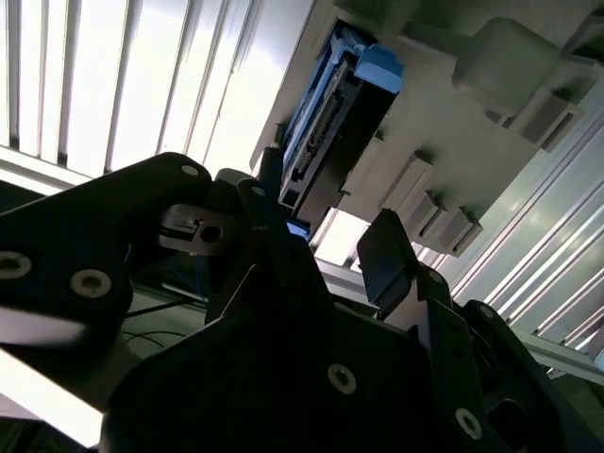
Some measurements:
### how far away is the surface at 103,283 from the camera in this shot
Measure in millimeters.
Looks like 64 millimeters.

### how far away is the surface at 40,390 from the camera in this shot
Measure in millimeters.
Looks like 61 millimeters.

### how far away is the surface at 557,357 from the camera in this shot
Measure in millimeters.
Looks like 438 millimeters.

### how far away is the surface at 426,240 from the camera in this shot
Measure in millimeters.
Looks like 344 millimeters.

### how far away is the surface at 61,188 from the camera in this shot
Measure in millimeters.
Looks like 340 millimeters.

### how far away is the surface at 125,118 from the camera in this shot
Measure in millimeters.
Looks like 304 millimeters.

